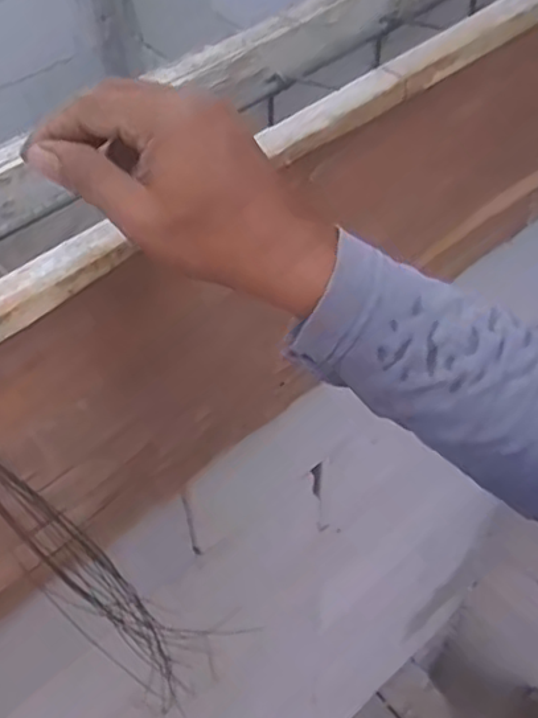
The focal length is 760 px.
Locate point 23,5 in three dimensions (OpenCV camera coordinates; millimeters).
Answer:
(-632, -904, 1965)

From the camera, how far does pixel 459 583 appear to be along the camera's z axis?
205.5 centimetres

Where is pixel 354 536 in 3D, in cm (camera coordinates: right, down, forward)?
(23.0, 47.9, 204.8)

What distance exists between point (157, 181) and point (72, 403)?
251 mm

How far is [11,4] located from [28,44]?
11.0 centimetres

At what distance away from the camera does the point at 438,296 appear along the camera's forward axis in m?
0.382

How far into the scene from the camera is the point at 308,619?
2083 millimetres

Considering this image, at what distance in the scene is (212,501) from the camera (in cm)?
197.8

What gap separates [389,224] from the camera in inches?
37.13

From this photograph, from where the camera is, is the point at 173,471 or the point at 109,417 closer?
the point at 109,417

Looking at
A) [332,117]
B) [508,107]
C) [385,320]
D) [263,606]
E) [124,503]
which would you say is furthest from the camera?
[263,606]

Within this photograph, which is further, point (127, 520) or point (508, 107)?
point (508, 107)

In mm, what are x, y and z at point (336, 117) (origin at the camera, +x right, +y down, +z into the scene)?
(49, -178, 571)

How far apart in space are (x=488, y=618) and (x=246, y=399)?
5.668 ft

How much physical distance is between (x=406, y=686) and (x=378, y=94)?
2.107 meters

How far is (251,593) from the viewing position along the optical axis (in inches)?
80.78

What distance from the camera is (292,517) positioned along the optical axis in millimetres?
2037

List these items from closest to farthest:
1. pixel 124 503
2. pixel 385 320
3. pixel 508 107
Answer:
1. pixel 385 320
2. pixel 124 503
3. pixel 508 107

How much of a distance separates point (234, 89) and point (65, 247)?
274 mm

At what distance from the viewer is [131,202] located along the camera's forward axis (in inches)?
13.94

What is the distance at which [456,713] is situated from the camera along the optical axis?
232.0 centimetres

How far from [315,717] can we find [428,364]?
201.0 centimetres

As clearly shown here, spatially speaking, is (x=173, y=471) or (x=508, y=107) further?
(x=508, y=107)
